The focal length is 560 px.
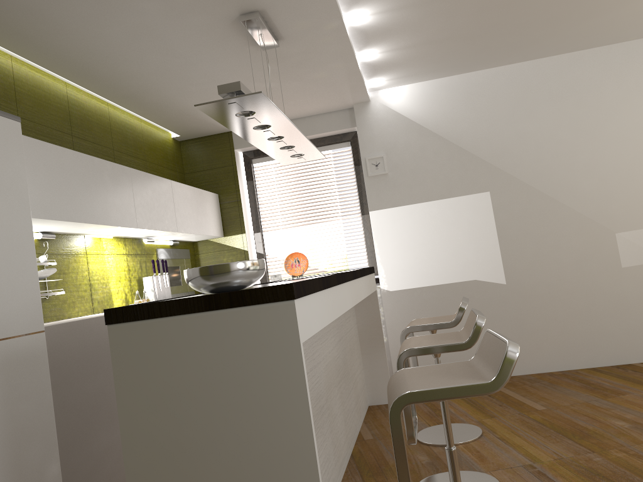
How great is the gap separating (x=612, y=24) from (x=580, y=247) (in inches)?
71.9

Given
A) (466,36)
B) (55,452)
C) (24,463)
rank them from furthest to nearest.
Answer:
1. (466,36)
2. (55,452)
3. (24,463)

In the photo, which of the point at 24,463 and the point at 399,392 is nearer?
the point at 399,392

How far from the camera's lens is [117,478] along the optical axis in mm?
2977

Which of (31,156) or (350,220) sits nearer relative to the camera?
(31,156)

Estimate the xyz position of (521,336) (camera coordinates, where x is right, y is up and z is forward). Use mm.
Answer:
(1766, -840, 4918)

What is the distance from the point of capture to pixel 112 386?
10.0 feet

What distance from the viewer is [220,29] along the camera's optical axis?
3.32 metres

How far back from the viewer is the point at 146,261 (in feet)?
15.1

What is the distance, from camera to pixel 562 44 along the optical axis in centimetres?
469

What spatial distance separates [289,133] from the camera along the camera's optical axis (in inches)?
129

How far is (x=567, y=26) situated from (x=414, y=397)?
145 inches

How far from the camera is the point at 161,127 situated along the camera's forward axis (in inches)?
206

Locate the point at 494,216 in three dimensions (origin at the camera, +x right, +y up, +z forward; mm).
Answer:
(1549, 217, 4987)

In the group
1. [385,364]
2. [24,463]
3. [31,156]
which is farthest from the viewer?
[385,364]

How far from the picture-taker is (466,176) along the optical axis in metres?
5.04

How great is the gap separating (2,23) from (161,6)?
819 millimetres

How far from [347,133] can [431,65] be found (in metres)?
1.12

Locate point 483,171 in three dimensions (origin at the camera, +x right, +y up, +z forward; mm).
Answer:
(1462, 631, 5015)

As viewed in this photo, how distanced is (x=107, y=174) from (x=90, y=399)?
1453 millimetres

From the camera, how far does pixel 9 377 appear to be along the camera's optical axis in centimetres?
234

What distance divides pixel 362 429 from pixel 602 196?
289 centimetres
